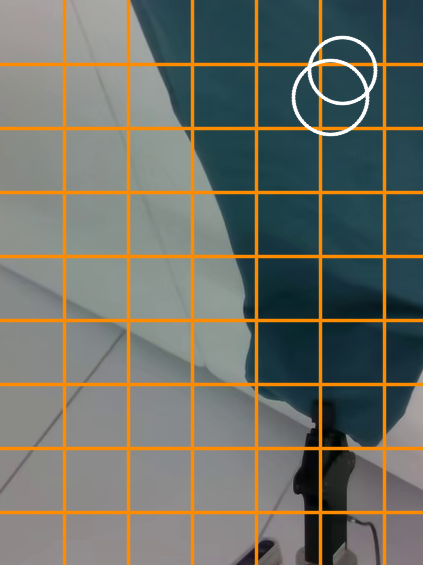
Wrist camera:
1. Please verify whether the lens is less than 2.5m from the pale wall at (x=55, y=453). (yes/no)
Yes
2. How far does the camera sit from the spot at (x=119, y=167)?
The camera is 0.657m from the spot at (x=119, y=167).
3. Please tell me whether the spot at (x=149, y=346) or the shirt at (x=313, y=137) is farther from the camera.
That's the spot at (x=149, y=346).
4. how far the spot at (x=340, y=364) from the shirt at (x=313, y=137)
My estimate is 0.235m.
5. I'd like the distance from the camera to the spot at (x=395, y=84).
The camera is 0.337m from the spot at (x=395, y=84).
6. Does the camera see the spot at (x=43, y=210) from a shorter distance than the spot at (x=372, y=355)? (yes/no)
No
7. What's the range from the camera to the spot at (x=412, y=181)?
Its depth is about 0.391m.
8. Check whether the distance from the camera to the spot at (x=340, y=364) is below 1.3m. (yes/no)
Yes
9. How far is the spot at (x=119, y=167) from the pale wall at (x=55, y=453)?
About 0.623m, straight-line.
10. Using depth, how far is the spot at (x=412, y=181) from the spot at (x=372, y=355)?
Just about 0.203m.
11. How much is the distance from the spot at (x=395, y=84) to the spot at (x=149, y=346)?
They're about 0.880m apart.
